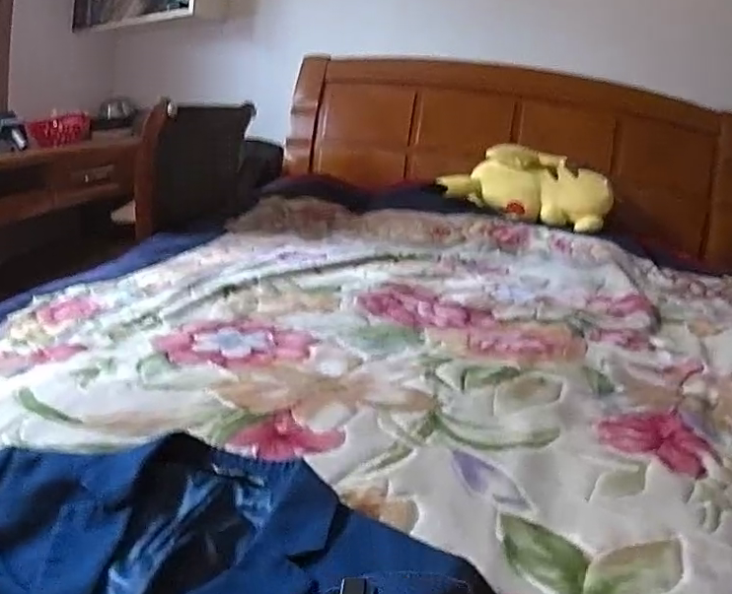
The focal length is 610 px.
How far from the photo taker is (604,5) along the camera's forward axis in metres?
1.535

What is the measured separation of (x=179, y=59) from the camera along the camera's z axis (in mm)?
1962

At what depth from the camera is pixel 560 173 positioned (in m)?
1.501

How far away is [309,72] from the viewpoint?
1808 millimetres

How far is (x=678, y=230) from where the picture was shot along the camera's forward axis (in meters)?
1.513

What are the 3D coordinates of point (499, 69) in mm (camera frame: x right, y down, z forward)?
(365, -667, 1644)

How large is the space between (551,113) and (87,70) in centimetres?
149.1

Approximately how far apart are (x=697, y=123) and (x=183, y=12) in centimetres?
152.2

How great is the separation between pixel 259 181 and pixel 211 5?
0.665m

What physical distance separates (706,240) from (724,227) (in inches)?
2.66

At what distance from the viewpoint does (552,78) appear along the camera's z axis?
5.249ft

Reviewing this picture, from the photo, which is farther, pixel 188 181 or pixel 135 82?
pixel 135 82

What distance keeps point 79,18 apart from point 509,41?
136.2 centimetres

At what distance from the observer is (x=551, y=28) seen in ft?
5.238

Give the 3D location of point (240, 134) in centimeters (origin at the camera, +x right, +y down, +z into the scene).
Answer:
(-29.7, -40.0, 142.0)

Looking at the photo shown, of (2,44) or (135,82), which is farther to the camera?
(135,82)

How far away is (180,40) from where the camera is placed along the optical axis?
194.4cm

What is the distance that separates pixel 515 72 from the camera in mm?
1631

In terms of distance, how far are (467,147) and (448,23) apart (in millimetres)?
402

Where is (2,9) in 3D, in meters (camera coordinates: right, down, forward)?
(-1.063, -0.938, 1.459)
